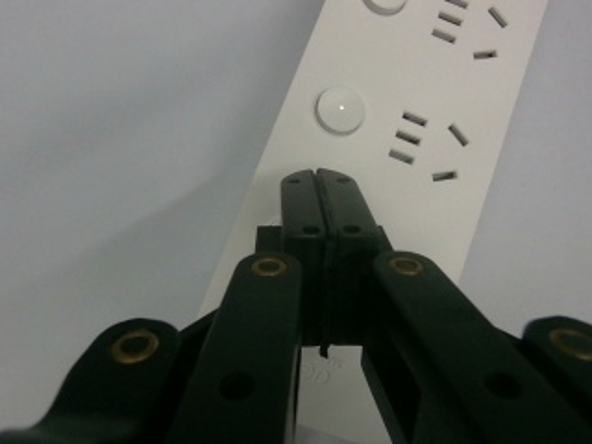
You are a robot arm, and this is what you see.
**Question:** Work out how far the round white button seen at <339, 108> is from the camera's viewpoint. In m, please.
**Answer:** 0.121 meters

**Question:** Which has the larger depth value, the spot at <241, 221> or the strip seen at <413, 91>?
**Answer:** the strip seen at <413, 91>

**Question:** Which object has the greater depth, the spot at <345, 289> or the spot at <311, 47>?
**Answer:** the spot at <311, 47>

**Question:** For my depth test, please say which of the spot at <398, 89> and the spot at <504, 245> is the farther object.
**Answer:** the spot at <504, 245>

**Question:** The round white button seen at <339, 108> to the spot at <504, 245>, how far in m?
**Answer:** 0.085 meters

